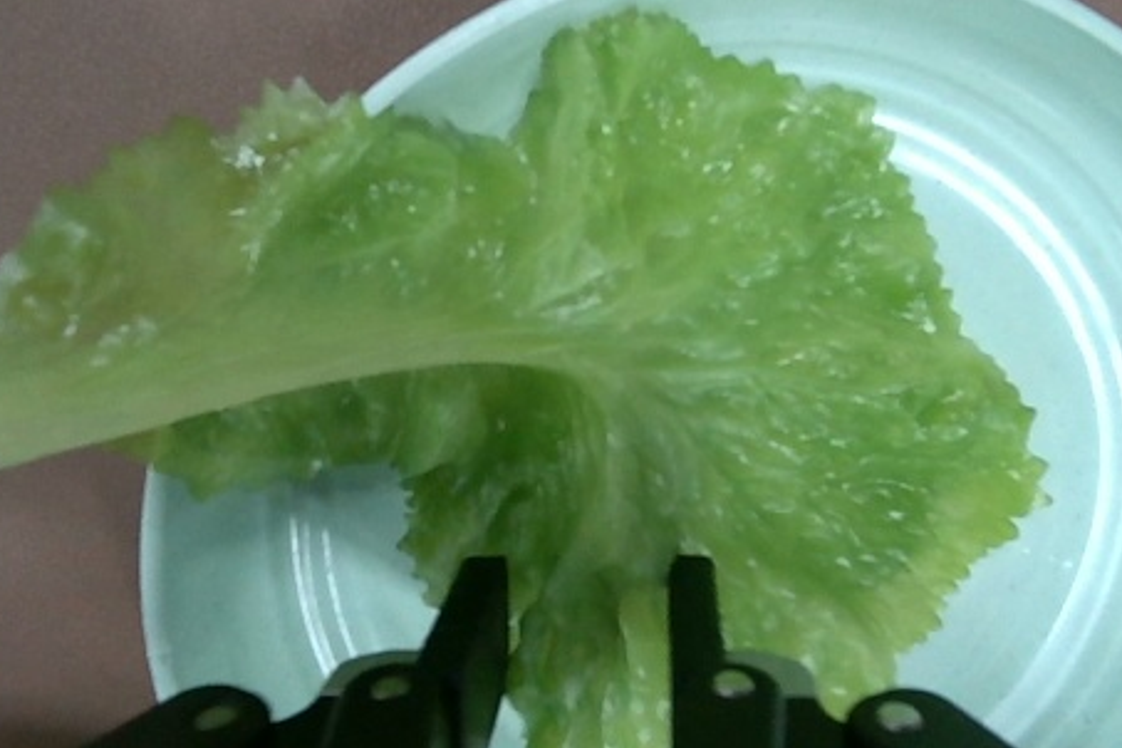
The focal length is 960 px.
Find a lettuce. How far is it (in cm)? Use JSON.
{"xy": [632, 330], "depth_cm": 13.7}
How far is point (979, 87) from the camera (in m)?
0.156
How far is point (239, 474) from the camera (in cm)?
13.8
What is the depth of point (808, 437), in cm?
14.6
